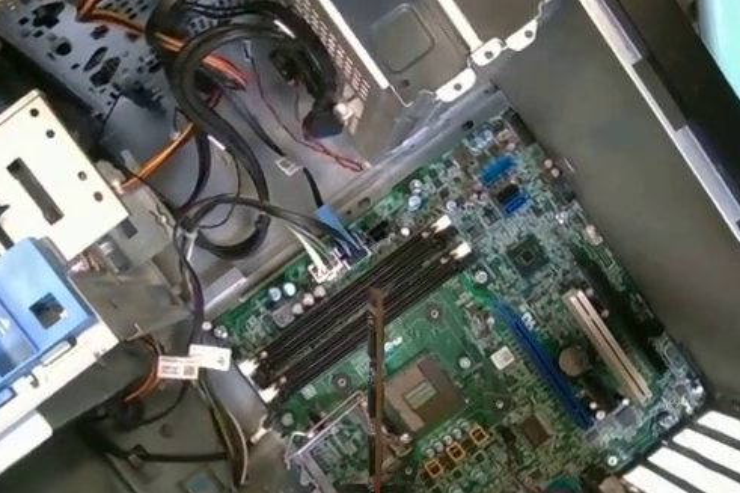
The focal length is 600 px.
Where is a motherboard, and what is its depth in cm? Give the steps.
Pixel: (534, 370)
Endpoints: (301, 479), (611, 252)
Span in pixels = sqrt((611 - 301)^2 + (479 - 252)^2) = 384 px
Physical span ≈ 24.9 cm
Depth = focal length * physical span / span in pixels = 600 * 24.9 / 384 = 38.9 cm
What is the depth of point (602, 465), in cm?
40.4
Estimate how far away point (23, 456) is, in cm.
24.2
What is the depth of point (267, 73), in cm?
37.0
